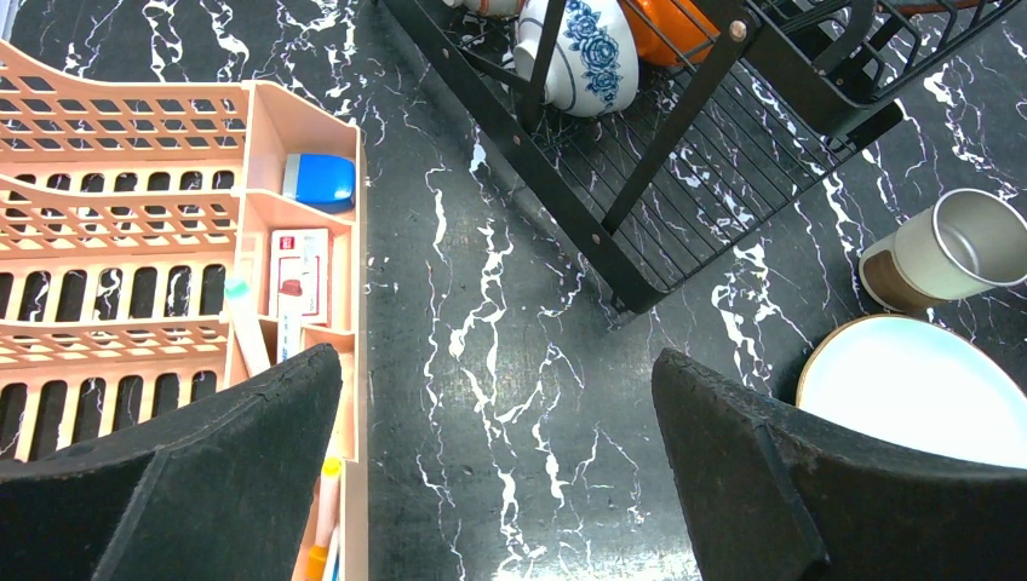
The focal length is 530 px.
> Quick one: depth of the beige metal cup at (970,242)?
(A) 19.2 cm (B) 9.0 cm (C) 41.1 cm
(C) 41.1 cm
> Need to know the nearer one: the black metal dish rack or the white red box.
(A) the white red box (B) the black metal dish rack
(A) the white red box
